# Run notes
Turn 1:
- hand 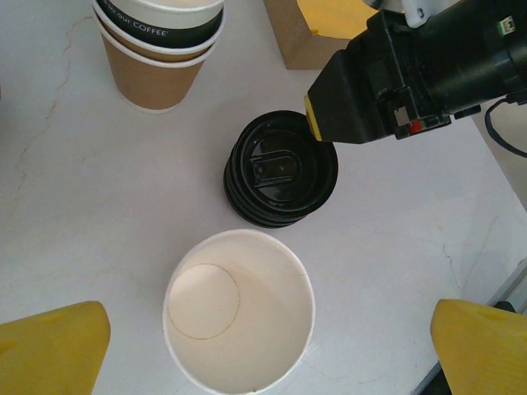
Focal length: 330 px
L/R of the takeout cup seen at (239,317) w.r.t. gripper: Left.
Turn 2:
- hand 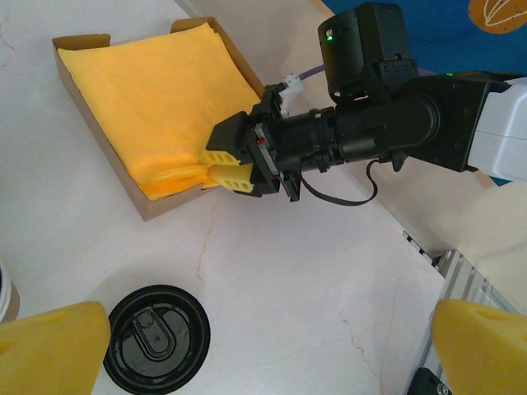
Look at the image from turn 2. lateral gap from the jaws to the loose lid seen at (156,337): Left: 99 millimetres.
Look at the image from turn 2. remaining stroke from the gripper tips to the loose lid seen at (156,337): 136 millimetres.
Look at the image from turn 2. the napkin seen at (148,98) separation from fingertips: 342 millimetres.
